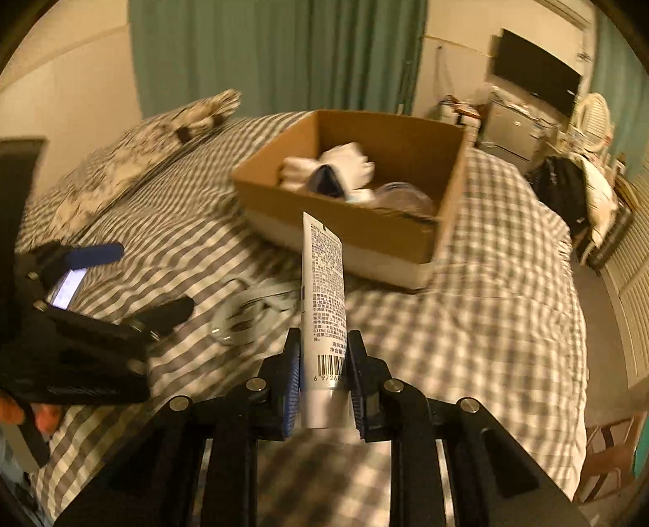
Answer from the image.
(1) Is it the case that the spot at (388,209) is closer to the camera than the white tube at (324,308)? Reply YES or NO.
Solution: NO
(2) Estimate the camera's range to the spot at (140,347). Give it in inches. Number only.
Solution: 3.8
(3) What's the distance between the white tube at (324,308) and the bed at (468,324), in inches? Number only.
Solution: 5.7
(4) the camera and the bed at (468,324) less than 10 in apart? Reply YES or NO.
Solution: YES
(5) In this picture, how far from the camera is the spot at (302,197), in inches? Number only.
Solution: 8.0
